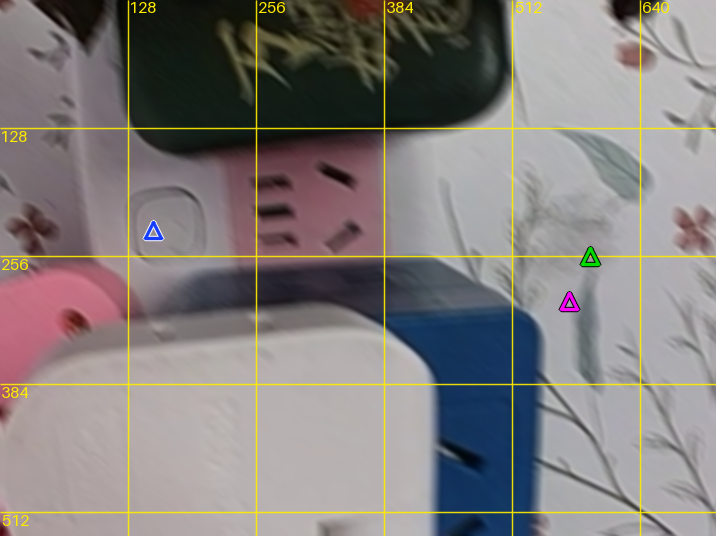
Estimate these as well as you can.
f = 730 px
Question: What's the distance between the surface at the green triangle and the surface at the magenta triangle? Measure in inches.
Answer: 0.6 inches.

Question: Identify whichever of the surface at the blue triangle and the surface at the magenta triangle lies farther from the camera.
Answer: The surface at the magenta triangle.

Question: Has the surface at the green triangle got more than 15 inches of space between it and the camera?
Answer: No.

